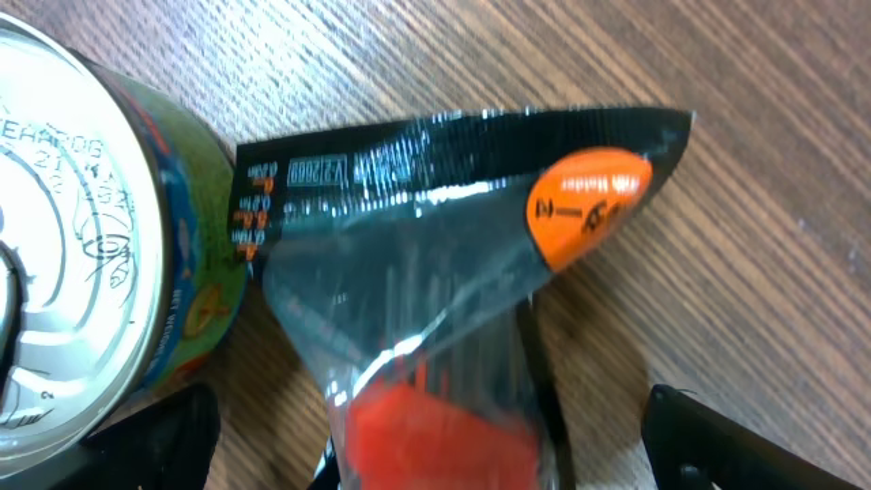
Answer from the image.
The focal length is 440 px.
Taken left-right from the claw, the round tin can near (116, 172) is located 0.05 meters left.
